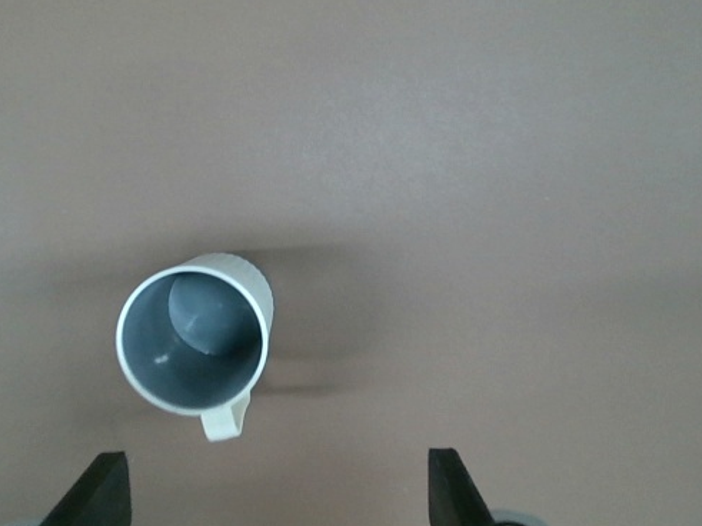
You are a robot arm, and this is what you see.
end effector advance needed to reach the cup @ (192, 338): 23 centimetres
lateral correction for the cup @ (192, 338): left
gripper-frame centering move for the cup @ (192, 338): left: 8 centimetres and down: 2 centimetres
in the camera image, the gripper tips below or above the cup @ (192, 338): below
